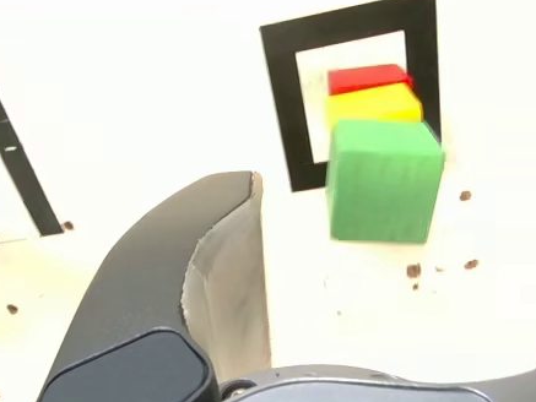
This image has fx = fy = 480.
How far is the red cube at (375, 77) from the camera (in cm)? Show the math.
Actual size: about 4.2 cm
Endpoints: (328, 82), (408, 75)
Size in the image = sqrt((408 - 328)^2 + (82 - 75)^2) = 80 px
Depth = focal length * actual size / size in the image = 480 * 4.2 / 80 = 25.2 cm
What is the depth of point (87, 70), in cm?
29.1
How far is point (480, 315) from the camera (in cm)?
35.8
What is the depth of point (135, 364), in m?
0.069
